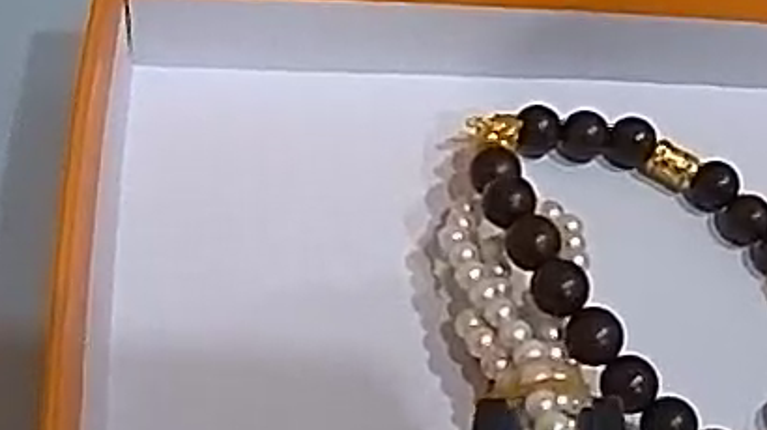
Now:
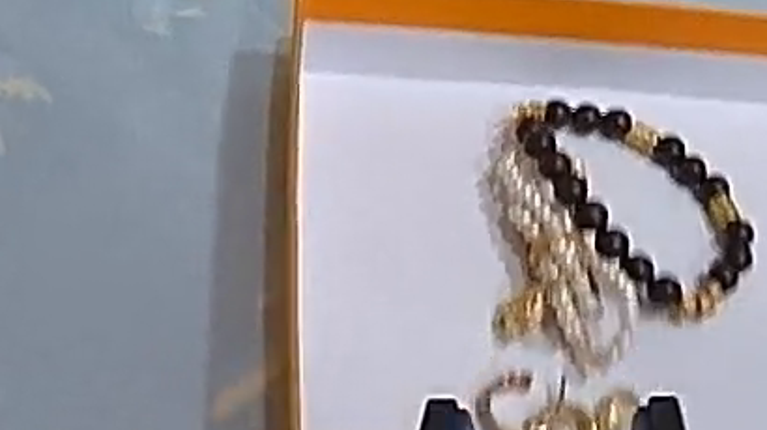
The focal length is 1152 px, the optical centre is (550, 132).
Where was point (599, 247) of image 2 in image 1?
[609, 393]
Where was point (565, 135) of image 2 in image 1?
[550, 169]
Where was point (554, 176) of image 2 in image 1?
[531, 259]
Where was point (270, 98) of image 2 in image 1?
[66, 125]
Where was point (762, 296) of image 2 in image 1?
out of view
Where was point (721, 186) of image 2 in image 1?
out of view
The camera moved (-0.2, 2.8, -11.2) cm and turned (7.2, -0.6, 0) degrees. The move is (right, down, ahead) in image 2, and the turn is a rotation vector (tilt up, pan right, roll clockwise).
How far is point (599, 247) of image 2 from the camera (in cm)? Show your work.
In image 1: (609, 393)
Lens distortion: small
With the camera's turn undone = (609, 393) rotated by (-7.2, 0.6, 0) degrees = (624, 551)
Disparity in y = 551 - 247 = 304 px
Pixels from centre = 551 - 132 = 419 px
Depth = (focal length · move down - pixels from centre · move ahead) / disparity = (1152 · 2.8 - 419 · (-11.2)) / 304 = (3225.6 - (-4692.8)) / 304 = 7918.4 / 304 = 26.0 cm
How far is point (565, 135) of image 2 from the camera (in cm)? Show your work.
In image 1: (550, 169)
Lens distortion: small
With the camera's turn undone = (550, 169) rotated by (-7.2, 0.6, 0) degrees = (562, 315)
Disparity in y = 315 - 135 = 180 px
Pixels from centre = 315 - 132 = 183 px
Depth = (focal length · move down - pixels from centre · move ahead) / disparity = (1152 · 2.8 - 183 · (-11.2)) / 180 = (3225.6 - (-2049.6)) / 180 = 5275.2 / 180 = 29.3 cm
